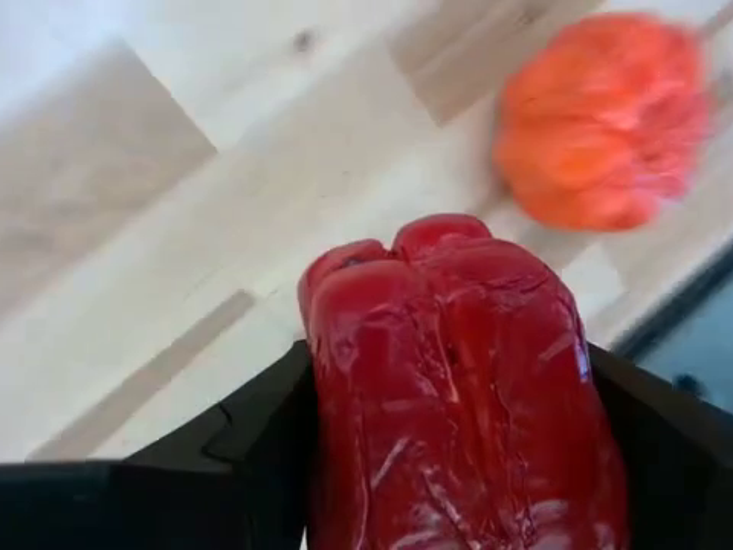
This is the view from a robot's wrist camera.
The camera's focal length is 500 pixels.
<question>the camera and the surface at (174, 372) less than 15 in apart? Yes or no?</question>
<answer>yes</answer>
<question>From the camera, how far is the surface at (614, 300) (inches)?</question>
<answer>9.4 in</answer>
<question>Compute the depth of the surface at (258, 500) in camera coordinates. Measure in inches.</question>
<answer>2.8 in</answer>
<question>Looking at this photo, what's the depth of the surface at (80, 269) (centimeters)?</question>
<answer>18.1 cm</answer>
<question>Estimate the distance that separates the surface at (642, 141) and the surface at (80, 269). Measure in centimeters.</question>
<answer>19.9 cm</answer>
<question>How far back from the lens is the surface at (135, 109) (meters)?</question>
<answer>0.174 m</answer>
